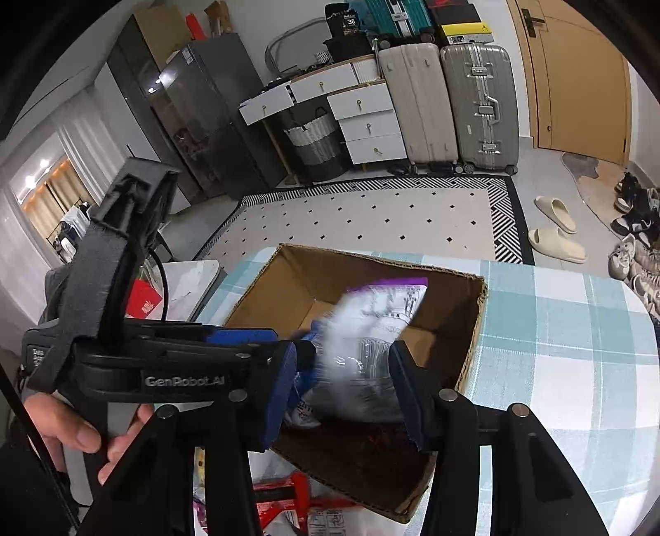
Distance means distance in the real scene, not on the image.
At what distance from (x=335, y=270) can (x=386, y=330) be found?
0.14m

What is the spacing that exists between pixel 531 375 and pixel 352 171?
5.953ft

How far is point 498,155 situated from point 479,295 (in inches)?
57.99

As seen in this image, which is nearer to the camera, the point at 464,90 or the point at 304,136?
the point at 464,90

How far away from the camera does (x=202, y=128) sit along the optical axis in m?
1.67

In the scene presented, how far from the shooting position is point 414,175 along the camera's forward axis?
57.78 inches

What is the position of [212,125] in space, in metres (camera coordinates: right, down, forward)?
(-1.073, -1.335, 1.615)

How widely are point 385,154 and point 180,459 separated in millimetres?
1726

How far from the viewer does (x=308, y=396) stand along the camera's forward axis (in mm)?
134

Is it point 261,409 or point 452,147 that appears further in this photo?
point 452,147

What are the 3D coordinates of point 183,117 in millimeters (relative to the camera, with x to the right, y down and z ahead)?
(-1439, -1527, 1599)

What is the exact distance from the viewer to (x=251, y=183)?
6.656ft

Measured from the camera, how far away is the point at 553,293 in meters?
0.23

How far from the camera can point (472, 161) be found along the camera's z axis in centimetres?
123.8

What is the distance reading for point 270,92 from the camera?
50.56 inches

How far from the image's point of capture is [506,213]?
1026 mm

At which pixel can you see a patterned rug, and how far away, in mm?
[371, 210], 1371 mm

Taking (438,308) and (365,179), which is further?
(365,179)
